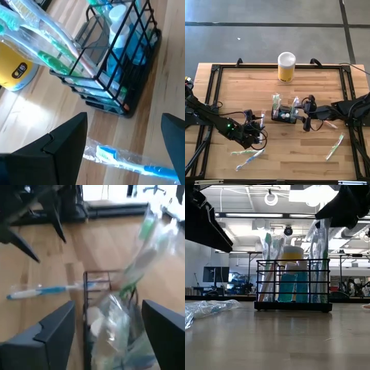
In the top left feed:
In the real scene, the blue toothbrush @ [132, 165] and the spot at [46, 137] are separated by 6 in, point to point.
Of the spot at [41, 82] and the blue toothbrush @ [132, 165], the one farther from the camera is the spot at [41, 82].
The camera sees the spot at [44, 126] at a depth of 12 in.
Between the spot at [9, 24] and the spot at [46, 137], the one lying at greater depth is the spot at [9, 24].
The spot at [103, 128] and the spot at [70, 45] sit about 5 in from each other.
